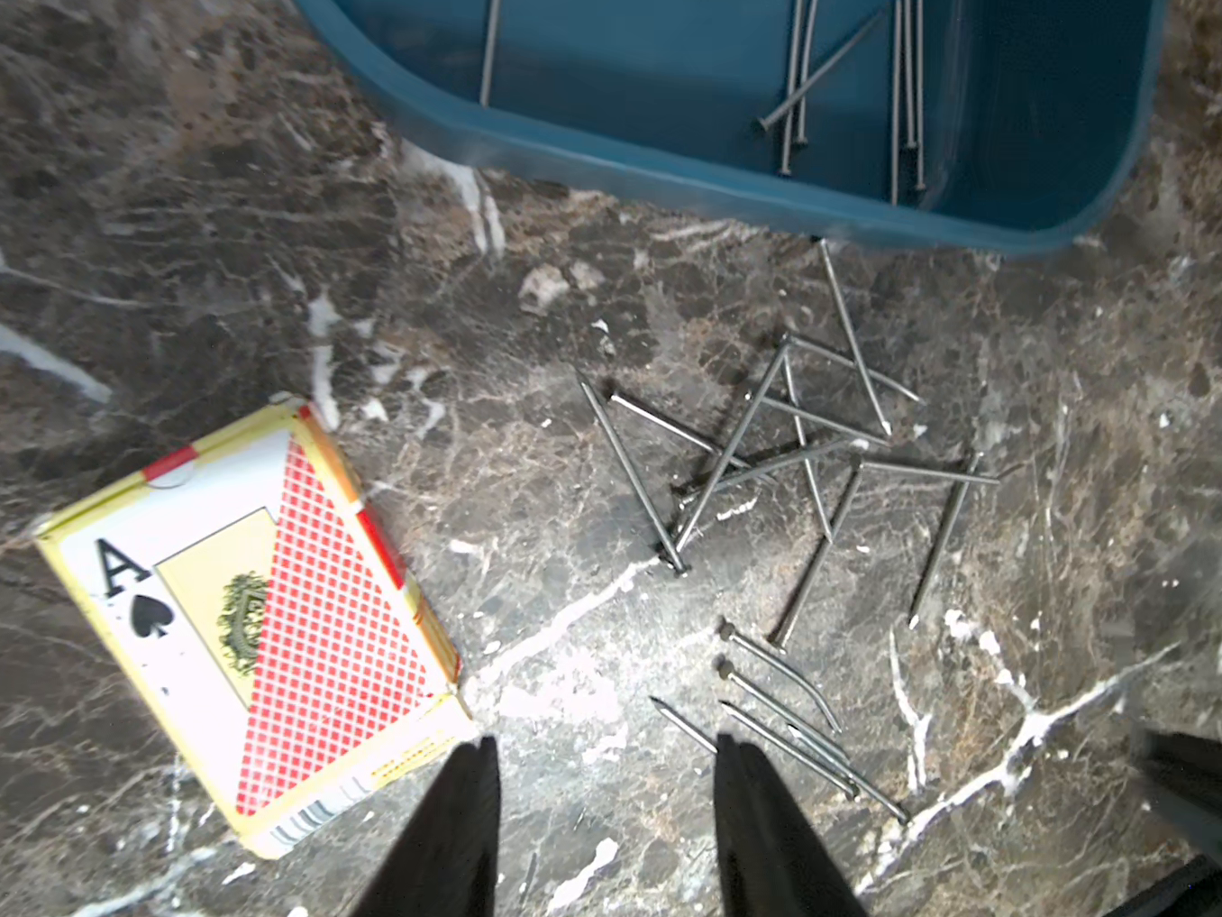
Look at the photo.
[INFO] the playing-card box @ 257,614 length estimate: 4.0 inches.
[INFO] farther object (the playing-card box @ 257,614 | the storage box @ 696,41): The storage box.
